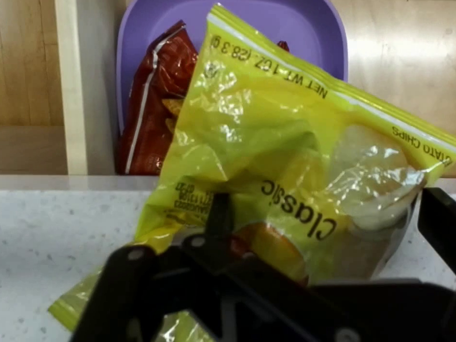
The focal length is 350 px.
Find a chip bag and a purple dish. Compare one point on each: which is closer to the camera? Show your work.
Chip bag: pixel (322, 159), depth: about 14.1 cm
Purple dish: pixel (296, 19), depth: about 29.6 cm
Compare the depths: 14.1 < 29.6
Closer: chip bag
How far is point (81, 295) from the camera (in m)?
0.154
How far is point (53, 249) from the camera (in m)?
0.172
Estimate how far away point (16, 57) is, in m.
0.952
